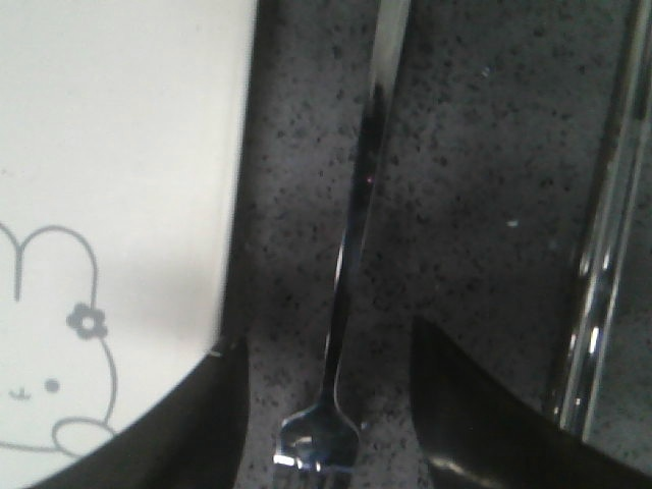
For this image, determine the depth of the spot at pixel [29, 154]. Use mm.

145 millimeters.

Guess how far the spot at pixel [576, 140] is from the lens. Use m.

0.146 meters.

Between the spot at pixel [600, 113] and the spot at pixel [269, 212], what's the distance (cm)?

9.9 centimeters.

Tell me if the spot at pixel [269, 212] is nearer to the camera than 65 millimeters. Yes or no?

No.

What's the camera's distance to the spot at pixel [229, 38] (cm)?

13.8 centimeters.

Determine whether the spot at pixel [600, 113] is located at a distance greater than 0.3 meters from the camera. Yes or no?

No.

